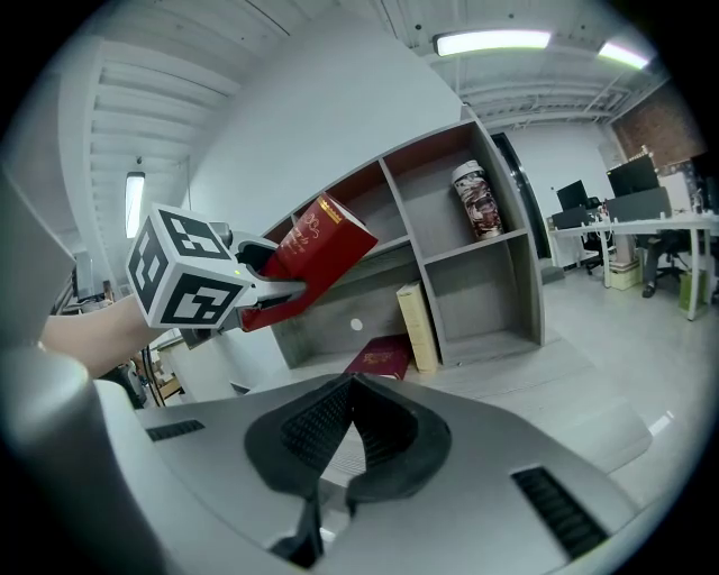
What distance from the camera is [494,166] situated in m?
0.27

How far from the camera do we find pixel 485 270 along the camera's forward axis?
41.8cm

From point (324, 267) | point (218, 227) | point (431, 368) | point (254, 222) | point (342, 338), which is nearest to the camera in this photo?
point (218, 227)

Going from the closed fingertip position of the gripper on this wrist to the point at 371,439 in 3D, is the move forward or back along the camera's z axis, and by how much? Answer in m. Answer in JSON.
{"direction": "back", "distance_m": 0.025}

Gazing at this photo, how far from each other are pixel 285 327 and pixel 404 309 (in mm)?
539

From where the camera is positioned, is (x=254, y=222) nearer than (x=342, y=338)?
No

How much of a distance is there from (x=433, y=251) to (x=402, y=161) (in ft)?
0.86

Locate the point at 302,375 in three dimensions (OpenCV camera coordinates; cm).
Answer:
(-20.8, 32.8, 57.9)

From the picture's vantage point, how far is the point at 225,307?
122 mm

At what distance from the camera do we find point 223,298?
114 millimetres

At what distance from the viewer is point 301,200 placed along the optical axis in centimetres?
62.0

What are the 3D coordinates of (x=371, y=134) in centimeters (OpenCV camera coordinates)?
(4.5, -52.4, 45.7)

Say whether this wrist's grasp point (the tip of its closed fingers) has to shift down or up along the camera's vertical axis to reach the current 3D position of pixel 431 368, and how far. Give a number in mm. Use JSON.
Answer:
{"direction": "down", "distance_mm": 145}

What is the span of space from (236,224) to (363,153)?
803 millimetres

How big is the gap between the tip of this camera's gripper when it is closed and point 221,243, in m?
0.15

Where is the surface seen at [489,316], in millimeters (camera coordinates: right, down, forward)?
(394, 84, 433)

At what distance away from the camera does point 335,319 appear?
0.67m

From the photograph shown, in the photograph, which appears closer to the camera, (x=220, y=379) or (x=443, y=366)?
(x=443, y=366)

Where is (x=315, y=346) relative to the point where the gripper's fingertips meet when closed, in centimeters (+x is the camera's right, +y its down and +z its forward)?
(-19.2, 21.6, 64.2)

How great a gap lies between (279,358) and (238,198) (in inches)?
37.93

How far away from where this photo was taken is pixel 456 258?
17.66 inches

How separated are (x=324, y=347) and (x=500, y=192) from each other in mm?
813

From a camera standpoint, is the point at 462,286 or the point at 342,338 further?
the point at 342,338

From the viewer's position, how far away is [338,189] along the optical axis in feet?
1.42

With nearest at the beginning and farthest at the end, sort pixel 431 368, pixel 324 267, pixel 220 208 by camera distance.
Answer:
pixel 324 267 < pixel 431 368 < pixel 220 208

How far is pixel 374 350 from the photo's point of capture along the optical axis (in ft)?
1.67

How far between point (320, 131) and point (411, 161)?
1.395 ft
